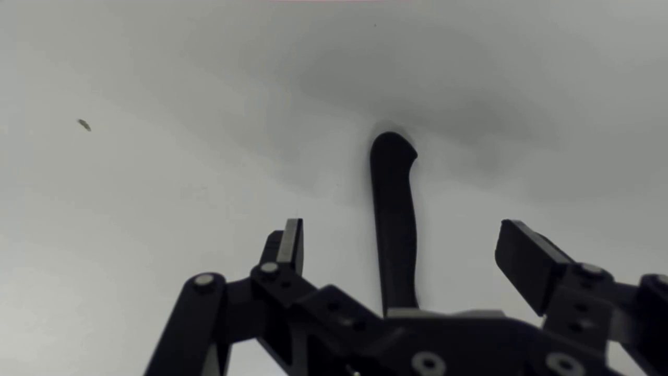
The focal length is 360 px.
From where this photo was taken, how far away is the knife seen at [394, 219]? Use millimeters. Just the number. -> 182
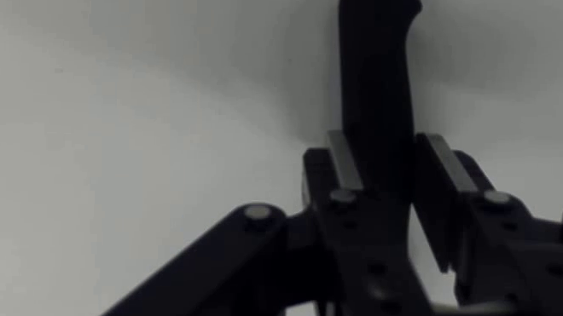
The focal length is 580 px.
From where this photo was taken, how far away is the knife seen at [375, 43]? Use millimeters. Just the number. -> 169
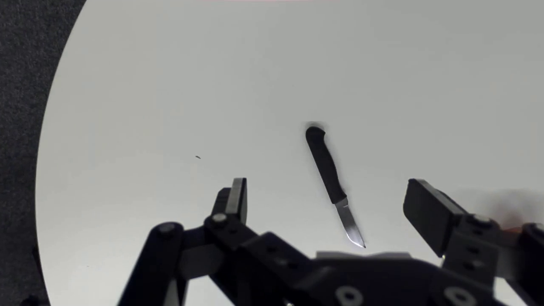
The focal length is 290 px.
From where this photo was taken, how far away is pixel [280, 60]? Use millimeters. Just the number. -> 354
